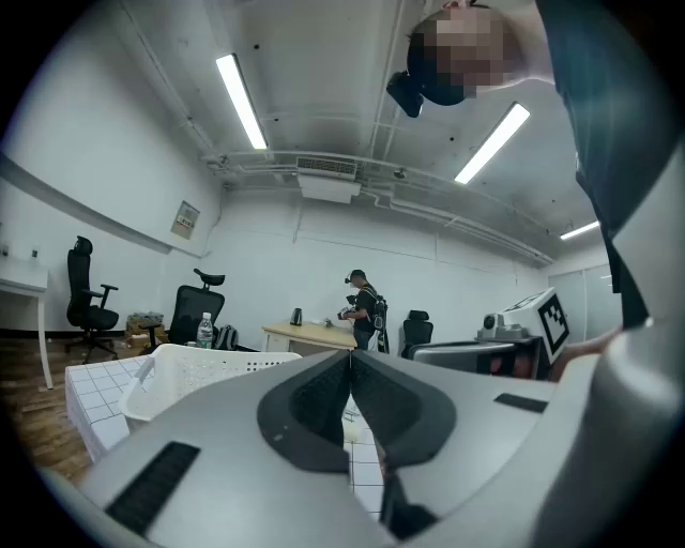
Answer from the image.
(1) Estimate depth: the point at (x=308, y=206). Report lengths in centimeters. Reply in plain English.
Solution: Measured from the camera, the point at (x=308, y=206) is 293 cm away.
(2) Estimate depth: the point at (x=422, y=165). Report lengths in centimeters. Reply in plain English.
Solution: Measured from the camera, the point at (x=422, y=165) is 237 cm away.
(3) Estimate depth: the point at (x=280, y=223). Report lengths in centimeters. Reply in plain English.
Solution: Measured from the camera, the point at (x=280, y=223) is 285 cm away.
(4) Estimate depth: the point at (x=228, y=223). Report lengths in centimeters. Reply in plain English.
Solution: Measured from the camera, the point at (x=228, y=223) is 281 cm away.
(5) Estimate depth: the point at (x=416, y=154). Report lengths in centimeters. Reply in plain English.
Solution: Measured from the camera, the point at (x=416, y=154) is 218 cm away.
